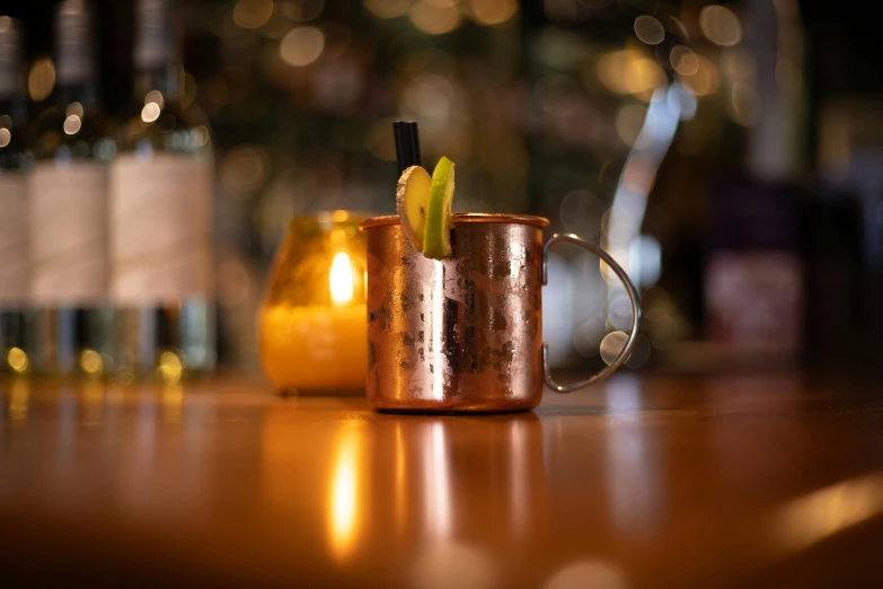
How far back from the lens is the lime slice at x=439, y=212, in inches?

about 28.6 inches

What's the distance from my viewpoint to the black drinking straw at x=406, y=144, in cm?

about 79.7 centimetres

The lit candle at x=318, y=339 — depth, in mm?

about 888 millimetres

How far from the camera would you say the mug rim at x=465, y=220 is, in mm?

about 743 millimetres

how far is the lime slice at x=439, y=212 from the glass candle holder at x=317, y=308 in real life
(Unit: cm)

about 18.6 centimetres

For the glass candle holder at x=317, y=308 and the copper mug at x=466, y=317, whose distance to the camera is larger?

the glass candle holder

